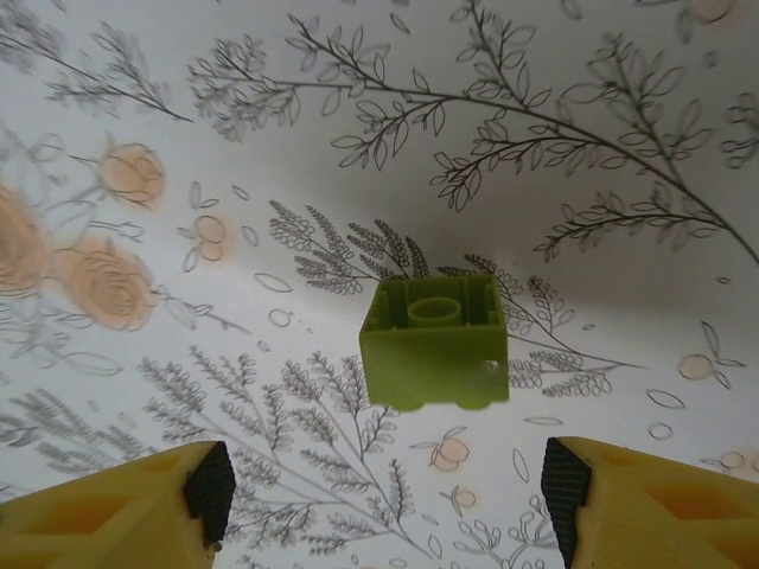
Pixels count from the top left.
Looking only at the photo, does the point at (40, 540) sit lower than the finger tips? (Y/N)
Y
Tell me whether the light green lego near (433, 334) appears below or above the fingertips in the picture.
above
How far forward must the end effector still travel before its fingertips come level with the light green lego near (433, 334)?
1.5cm
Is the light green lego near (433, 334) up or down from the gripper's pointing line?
up
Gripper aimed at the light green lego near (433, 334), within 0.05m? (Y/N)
Y
